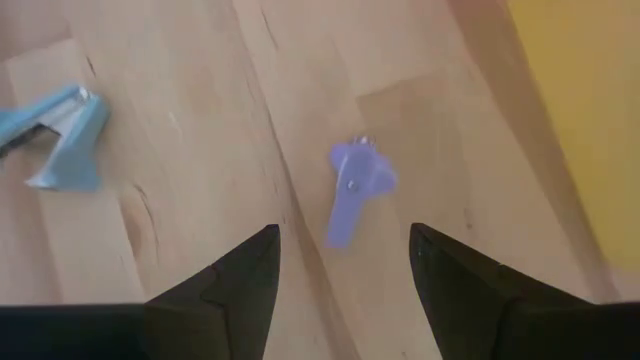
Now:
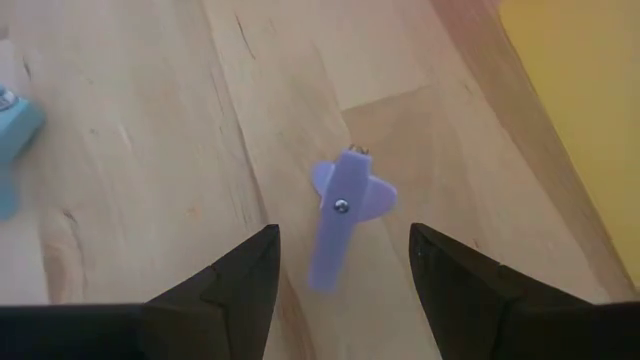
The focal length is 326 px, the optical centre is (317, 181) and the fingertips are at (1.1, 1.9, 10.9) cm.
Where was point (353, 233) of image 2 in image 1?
[363, 206]
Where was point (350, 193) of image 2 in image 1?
[360, 175]
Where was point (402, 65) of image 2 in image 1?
[410, 53]
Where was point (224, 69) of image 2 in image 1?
[253, 62]
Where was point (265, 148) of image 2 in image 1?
[290, 130]
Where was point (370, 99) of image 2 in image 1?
[381, 85]
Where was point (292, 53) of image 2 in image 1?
[312, 45]
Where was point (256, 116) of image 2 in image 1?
[282, 102]
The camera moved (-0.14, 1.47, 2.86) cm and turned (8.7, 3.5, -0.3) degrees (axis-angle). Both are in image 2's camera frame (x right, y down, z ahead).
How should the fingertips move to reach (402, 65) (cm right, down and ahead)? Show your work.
Same point in image 1: (410, 53)
Lens distortion: small
Corrected for the turn = (410, 53) rotated by (-8.7, -3.5, 0.3) degrees = (386, 109)
Shift in y = 109 - 65 = 44 px
Pixels from centre = 109 - 181 = -72 px
Depth = (focal length × move down - pixels from centre × move ahead) / shift = (326 × 1.47 - (-72) × 2.86) / 44 = (479.22 - (-205.92)) / 44 = 685.14 / 44 = 15.6 cm
Right of the camera = (x - centre x) × depth / focal length = (402 - 317) × 15.6 / 326 = 4.1 cm
Down from the camera = (y - centre y) × depth / focal length = (65 - 181) × 15.6 / 326 = -5.6 cm
From the fingertips = (right, down, depth) - fingertips = (4.1, -5.6, 15.6) - (1.1, 1.9, 10.9) = (3.0, -7.5, 4.7) cm
Would closing now pinch that exact spot? no
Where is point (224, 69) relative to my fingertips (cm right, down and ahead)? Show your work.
Same point in image 1: (253, 62)
Lens distortion: small
Corrected for the turn = (253, 62) rotated by (-8.7, -3.5, 0.3) degrees = (236, 114)
Shift in y = 114 - 69 = 45 px
Pixels from centre = 114 - 181 = -67 px
Depth = (focal length × move down - pixels from centre × move ahead) / shift = (326 × 1.47 - (-67) × 2.86) / 45 = (479.22 - (-191.62)) / 45 = 670.84 / 45 = 14.9 cm
Right of the camera = (x - centre x) × depth / focal length = (224 - 317) × 14.9 / 326 = -4.3 cm
Down from the camera = (y - centre y) × depth / focal length = (69 - 181) × 14.9 / 326 = -5.1 cm
From the fingertips = (right, down, depth) - fingertips = (-4.3, -5.1, 14.9) - (1.1, 1.9, 10.9) = (-5.4, -7.0, 4.0) cm
Would closing now pinch that exact spot? no
